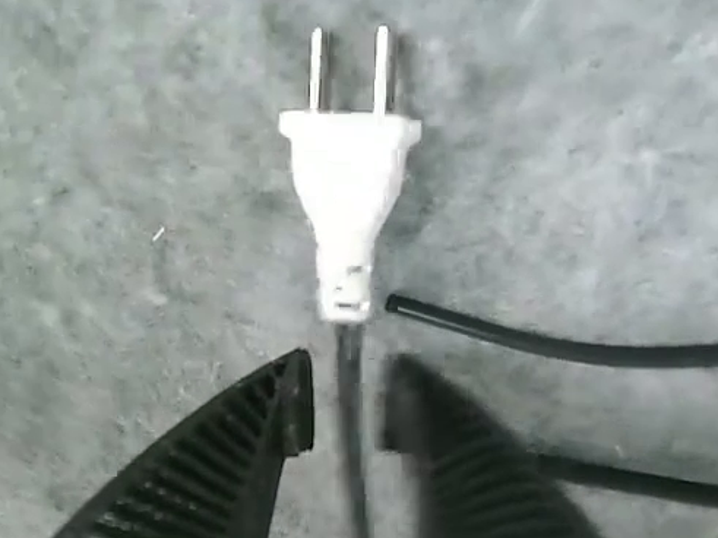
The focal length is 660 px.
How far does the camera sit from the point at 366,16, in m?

0.118 m

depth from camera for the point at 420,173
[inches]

5.1 in

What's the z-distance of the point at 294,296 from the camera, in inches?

5.9 in

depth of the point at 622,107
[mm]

114 mm

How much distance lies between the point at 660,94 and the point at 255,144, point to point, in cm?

7.6 cm

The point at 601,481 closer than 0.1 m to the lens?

no

